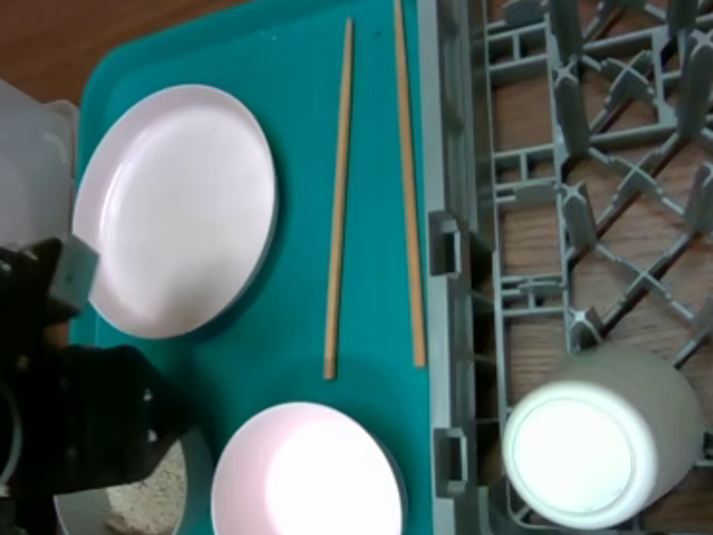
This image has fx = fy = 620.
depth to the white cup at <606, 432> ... 9 in
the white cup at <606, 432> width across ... 2 in
